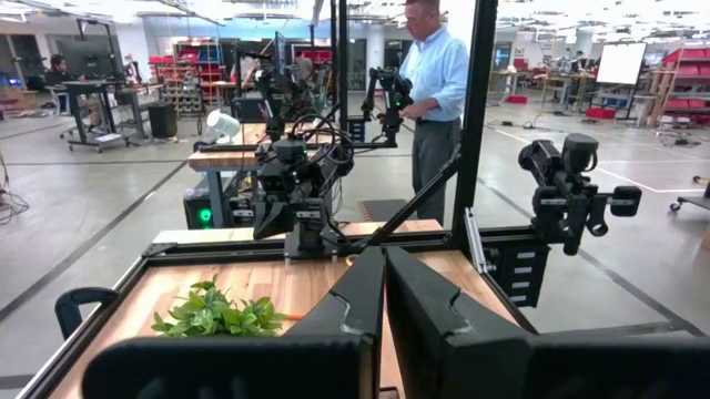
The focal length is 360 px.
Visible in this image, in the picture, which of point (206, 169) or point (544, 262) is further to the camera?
point (206, 169)

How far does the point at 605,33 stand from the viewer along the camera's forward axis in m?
4.80

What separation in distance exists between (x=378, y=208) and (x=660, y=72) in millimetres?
4381

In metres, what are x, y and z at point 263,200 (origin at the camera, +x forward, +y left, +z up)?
(0.679, 0.177, 0.005)

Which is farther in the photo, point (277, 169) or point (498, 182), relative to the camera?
point (498, 182)

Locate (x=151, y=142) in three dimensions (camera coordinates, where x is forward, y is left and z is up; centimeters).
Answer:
(530.6, 306.0, 89.4)

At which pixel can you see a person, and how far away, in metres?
(436, 90), 1.894 metres

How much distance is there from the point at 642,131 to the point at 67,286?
7.10 m

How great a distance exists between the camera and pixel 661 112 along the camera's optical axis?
4.74 meters

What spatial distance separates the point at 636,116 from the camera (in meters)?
5.18

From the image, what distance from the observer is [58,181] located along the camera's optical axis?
12.588 feet

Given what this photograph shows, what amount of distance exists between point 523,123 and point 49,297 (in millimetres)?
5465

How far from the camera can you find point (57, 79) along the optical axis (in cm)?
482.5

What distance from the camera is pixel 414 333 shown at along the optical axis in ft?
0.25

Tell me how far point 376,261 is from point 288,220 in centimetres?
61.7

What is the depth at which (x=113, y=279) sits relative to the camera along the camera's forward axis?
2.19 m

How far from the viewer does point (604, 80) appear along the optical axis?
184.86 inches

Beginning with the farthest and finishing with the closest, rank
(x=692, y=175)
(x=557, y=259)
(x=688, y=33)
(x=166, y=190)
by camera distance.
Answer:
(x=688, y=33) → (x=692, y=175) → (x=166, y=190) → (x=557, y=259)
